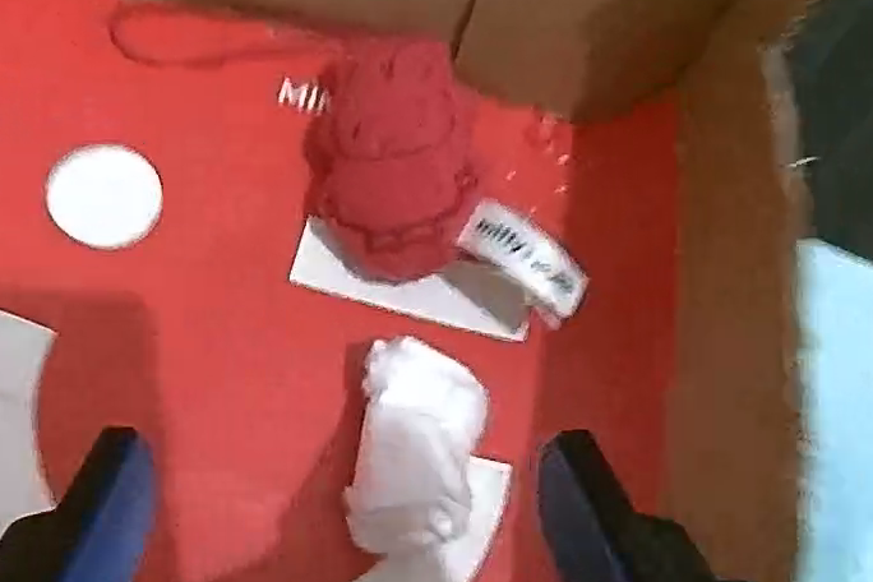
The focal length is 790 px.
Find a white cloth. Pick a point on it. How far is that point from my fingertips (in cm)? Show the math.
Where the fingertips would meet: at (347, 462), depth ~ 12.9 cm
White cloth: at (428, 411), depth ~ 17.2 cm
Forward = object depth - fingertip depth = 17.2 - 12.9 = 4.3 cm
Right of the fingertips ~ 1.8 cm
Down from the fingertips ~ 0.0 cm
Total distance = sqrt(forward**2 + right**2 + down**2) = sqrt(4.3**2 + 1.8**2 + 0.0**2) = 4.7 cm
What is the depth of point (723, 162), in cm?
17.8
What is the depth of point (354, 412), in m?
0.190
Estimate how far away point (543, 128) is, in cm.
24.2
